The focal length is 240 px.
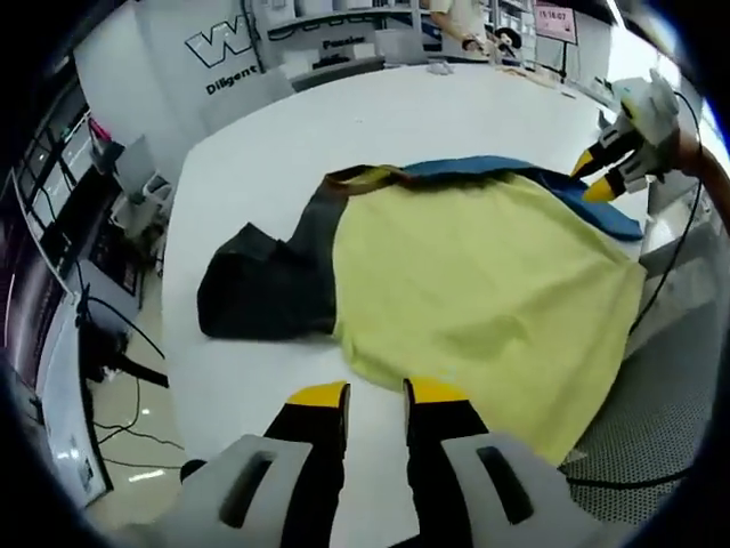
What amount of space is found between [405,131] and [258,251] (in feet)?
1.133

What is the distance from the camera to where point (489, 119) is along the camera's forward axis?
425 millimetres

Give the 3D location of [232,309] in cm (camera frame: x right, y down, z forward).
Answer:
(-14.9, 3.9, 22.8)

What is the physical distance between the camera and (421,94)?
55.3cm

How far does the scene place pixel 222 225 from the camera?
1.080 ft

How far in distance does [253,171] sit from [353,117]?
26.4 centimetres

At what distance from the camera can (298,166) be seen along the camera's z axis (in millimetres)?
383

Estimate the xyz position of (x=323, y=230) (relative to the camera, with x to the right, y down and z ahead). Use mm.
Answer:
(-53, -49, 268)

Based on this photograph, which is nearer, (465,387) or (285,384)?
(465,387)

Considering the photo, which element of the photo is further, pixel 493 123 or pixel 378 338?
pixel 493 123

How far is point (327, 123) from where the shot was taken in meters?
0.481

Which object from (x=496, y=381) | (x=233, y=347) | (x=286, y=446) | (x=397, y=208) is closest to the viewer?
(x=286, y=446)

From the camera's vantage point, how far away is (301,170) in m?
0.372

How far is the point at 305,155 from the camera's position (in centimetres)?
40.1

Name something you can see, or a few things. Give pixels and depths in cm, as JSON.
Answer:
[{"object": "colour-block garment", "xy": [479, 285], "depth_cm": 21.2}, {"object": "black sleeve", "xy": [262, 285], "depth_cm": 24.0}]

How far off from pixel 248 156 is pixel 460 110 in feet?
1.694

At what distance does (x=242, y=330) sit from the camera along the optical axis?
0.719 feet

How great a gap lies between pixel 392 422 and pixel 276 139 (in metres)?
0.589
